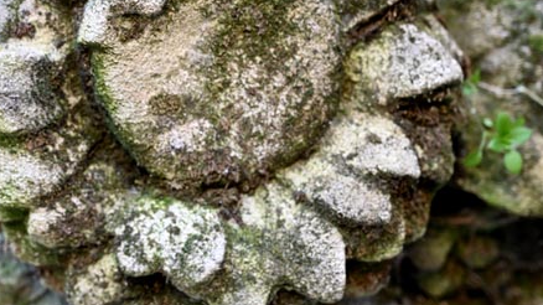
The real-world width of the small green plant at x=501, y=140 is close to 43 millimeters.
Along the camera's viewing axis, the small green plant at x=501, y=140 is 687 millimeters out.
The straight-line distance between the round central disc at x=216, y=67 and the small green plant at x=501, y=140 is 204 millimeters.
Along the camera's viewing axis, the stone sculpture at x=202, y=82 is 607 millimeters out.
